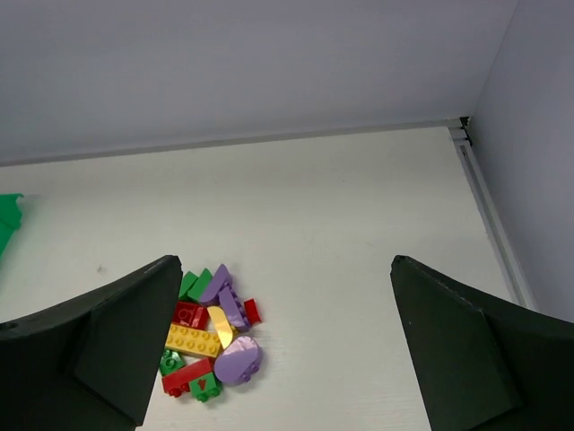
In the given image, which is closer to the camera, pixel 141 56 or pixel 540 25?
pixel 540 25

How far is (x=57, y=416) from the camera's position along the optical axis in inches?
2.89

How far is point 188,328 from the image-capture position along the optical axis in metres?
0.488

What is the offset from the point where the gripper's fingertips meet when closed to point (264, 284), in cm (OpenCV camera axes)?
(-2.9, 8.4, 38.1)

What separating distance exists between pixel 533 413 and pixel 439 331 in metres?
0.036

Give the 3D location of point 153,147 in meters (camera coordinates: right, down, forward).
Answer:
(-0.277, -0.141, 0.751)

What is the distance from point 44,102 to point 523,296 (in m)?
0.874

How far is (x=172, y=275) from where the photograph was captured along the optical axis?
14.1 centimetres

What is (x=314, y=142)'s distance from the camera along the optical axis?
0.685 m

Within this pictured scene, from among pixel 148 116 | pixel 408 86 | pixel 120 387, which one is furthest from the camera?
pixel 148 116

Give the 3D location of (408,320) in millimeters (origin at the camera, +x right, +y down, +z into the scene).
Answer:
(45, 38, 128)

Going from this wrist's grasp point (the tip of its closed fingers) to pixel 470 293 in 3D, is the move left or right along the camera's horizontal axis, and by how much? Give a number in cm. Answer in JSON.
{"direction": "right", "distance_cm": 5.1}

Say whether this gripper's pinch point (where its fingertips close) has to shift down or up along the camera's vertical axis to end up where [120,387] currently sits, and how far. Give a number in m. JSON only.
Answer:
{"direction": "down", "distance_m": 0.028}

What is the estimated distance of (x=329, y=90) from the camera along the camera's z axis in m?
0.647

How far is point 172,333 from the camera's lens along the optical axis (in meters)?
0.484

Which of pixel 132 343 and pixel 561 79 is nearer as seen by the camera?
pixel 132 343

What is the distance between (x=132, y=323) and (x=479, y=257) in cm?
52.3

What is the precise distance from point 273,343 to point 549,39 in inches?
20.90

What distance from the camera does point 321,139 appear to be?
686 millimetres

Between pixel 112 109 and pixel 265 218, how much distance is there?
0.378m

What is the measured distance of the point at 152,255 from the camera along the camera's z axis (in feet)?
1.911

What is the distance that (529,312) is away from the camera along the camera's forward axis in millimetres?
83

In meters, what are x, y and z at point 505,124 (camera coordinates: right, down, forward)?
(0.354, -0.143, 0.558)

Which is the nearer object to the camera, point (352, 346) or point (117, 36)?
point (352, 346)

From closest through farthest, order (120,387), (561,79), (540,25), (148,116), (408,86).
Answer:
1. (120,387)
2. (561,79)
3. (540,25)
4. (408,86)
5. (148,116)

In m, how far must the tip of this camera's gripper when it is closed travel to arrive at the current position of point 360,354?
0.362

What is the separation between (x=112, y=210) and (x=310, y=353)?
0.440m
